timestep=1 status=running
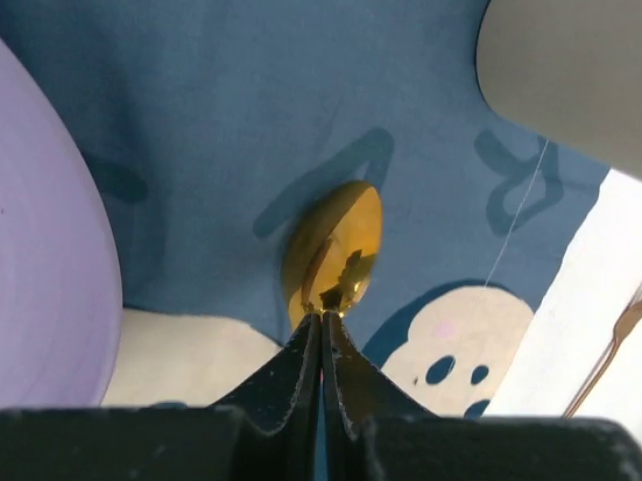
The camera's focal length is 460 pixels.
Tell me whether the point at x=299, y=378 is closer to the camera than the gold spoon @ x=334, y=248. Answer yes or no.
yes
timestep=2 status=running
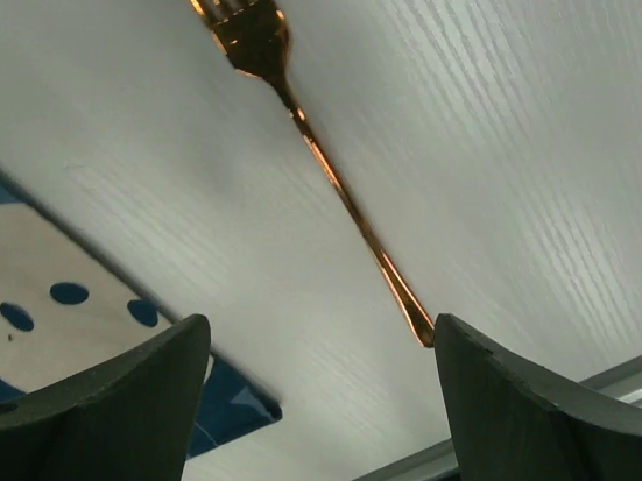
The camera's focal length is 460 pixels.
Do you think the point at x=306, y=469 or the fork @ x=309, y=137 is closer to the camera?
the fork @ x=309, y=137
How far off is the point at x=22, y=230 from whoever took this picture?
18.9 cm
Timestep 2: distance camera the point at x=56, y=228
19.1 cm
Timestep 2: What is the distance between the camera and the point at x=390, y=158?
18.0 cm
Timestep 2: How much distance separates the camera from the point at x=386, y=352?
24.0 cm
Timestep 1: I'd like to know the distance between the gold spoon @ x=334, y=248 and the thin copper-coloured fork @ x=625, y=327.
26.3 cm
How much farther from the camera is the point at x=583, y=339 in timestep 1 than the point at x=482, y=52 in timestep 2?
13.1 cm
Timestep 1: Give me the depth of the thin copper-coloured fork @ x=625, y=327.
30.7 cm
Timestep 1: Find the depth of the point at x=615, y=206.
24.3 cm
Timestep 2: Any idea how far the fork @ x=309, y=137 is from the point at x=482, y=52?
6.8 cm
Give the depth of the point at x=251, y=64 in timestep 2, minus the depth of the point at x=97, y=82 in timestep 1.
3.6 cm
